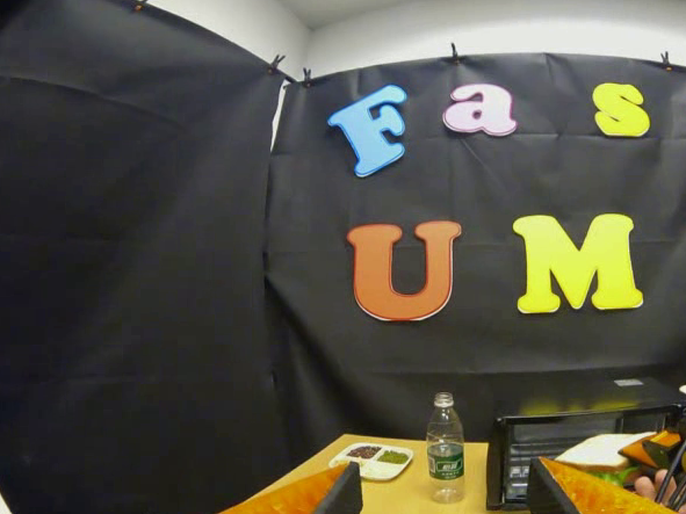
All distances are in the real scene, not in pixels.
Going straight from the spot at (x=297, y=229) to the spot at (x=262, y=442) covers sixty-eight centimetres.
Going straight from the spot at (x=252, y=473) to the spot at (x=677, y=259) covers one hundred thirty-one centimetres.
Going straight from the spot at (x=668, y=229) to the spot at (x=308, y=233) covers one hundred one centimetres.
Comparing how far the spot at (x=677, y=259) and the spot at (x=262, y=442) are from the camera, the nearer is the spot at (x=677, y=259).
